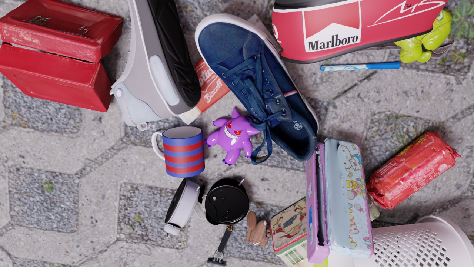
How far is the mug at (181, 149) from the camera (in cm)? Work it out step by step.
Opposite edges: (153, 148), (204, 148)
Real span across the view ≈ 9.8 cm
Span in pixels = 204 − 153 = 51 px
Focal length ≈ 340 px
Depth = focal length × real span ÷ span in pixels = 340 × 9.8 ÷ 51 = 65.3 cm
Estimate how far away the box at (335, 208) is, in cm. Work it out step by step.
Opposite edges: (337, 140), (341, 254)
Real span across the view ≈ 19.8 cm
Span in pixels = √((341 − 337)² + (254 − 140)²) = 114 px
Depth = focal length × real span ÷ span in pixels = 340 × 19.8 ÷ 114 = 59.1 cm
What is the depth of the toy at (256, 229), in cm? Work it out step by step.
Opposite edges: (254, 211), (254, 244)
Real span across the view ≈ 6.8 cm
Span in pixels = 244 − 211 = 33 px
Depth = focal length × real span ÷ span in pixels = 340 × 6.8 ÷ 33 = 70.1 cm
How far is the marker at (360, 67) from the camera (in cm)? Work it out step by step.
Opposite edges: (319, 69), (400, 65)
Real span across the view ≈ 14.6 cm
Span in pixels = √((400 − 319)² + (69 − 65)²) = 81 px
Depth = focal length × real span ÷ span in pixels = 340 × 14.6 ÷ 81 = 61.3 cm
